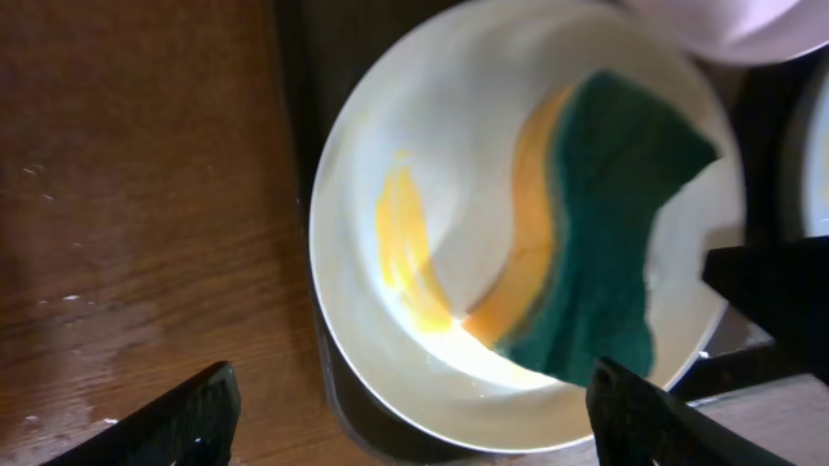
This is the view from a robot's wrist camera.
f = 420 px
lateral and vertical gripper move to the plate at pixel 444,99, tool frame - 0.5 inches to the right, 1.8 inches up
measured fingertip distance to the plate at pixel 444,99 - 4.8 inches
